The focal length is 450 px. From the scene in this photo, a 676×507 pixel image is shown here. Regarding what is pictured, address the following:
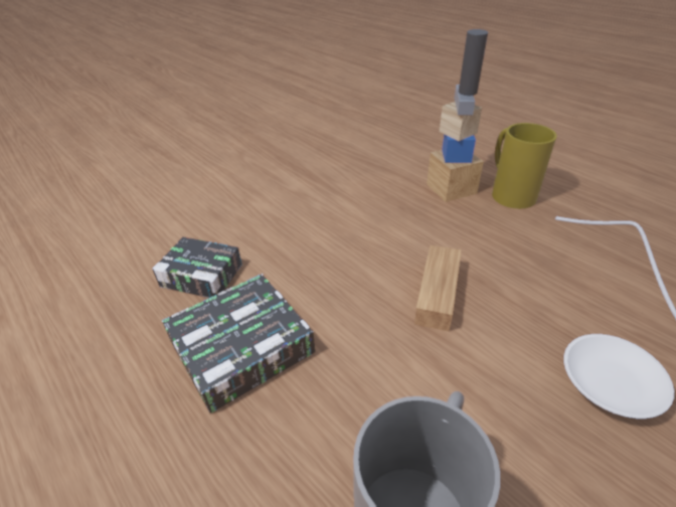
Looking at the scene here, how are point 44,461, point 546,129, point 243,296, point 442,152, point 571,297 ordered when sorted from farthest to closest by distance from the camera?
point 442,152, point 546,129, point 571,297, point 243,296, point 44,461

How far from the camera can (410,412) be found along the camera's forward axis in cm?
32.3

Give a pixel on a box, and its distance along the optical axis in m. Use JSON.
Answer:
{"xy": [198, 267], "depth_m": 0.546}

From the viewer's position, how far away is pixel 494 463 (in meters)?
0.278

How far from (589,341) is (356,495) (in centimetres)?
31.5

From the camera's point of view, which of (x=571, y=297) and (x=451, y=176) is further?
(x=451, y=176)

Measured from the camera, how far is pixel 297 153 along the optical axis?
0.832m

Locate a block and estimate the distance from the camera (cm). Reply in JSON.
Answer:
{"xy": [454, 177], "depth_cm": 67.1}

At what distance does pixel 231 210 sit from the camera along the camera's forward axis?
693 millimetres

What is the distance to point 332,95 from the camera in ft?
3.439

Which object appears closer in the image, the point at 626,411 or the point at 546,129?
the point at 626,411

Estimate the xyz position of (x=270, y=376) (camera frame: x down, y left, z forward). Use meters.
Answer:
(0.126, 0.070, 0.456)

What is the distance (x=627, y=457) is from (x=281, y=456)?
302 mm

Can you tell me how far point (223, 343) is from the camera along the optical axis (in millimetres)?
451

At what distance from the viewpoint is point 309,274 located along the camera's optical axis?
0.578 meters

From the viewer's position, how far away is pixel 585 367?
1.491 ft

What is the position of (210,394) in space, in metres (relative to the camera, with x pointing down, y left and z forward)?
(0.131, 0.119, 0.415)

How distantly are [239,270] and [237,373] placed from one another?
0.192 m

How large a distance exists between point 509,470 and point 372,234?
13.61 inches
